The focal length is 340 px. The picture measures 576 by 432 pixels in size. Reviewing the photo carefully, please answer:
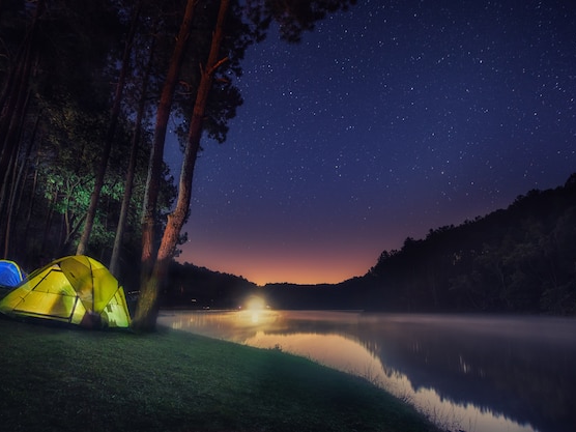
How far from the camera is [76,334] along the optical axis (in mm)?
9223

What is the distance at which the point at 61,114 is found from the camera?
21117mm

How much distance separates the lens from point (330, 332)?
3575cm

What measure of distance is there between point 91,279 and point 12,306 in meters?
2.09

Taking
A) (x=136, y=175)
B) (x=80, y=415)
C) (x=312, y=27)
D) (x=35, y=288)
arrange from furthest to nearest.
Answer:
(x=136, y=175) → (x=312, y=27) → (x=35, y=288) → (x=80, y=415)

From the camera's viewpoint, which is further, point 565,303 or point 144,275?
point 565,303

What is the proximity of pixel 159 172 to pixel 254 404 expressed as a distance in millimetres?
10065

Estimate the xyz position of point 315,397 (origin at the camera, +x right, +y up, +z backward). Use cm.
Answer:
(64, -429, -809)

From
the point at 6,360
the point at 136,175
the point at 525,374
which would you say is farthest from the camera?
the point at 136,175

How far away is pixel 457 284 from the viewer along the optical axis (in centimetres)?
7882

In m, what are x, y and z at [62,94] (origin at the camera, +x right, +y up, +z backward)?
(-13.85, 7.45, -20.81)

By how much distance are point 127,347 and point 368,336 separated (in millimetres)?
28531

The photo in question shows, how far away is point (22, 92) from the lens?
16.4m

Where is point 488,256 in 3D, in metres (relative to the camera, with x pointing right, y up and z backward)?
(39.85, -8.04, -68.52)

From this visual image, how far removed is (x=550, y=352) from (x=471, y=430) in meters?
19.5

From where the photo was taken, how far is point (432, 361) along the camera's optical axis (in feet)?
66.9

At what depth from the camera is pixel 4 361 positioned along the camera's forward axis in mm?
5983

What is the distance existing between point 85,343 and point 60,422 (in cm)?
454

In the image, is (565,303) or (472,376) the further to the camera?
(565,303)

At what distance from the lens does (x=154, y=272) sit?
39.0 feet

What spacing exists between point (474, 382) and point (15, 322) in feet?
56.7

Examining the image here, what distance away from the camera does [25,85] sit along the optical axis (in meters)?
16.6
